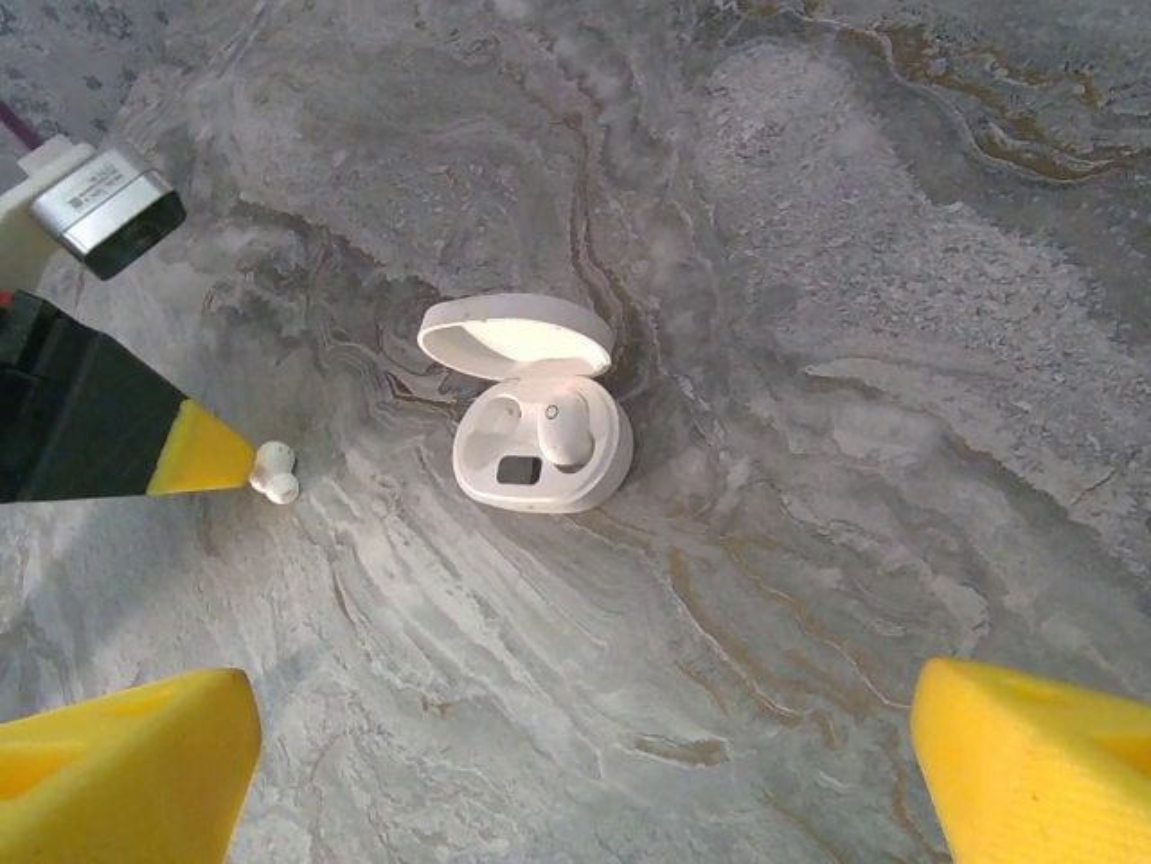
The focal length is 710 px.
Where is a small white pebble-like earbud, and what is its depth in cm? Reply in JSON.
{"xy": [274, 477], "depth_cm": 28.0}
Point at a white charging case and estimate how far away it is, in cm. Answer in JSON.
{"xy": [533, 342], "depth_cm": 19.6}
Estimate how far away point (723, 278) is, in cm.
21.3
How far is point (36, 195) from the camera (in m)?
0.236
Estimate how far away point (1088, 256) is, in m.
0.162
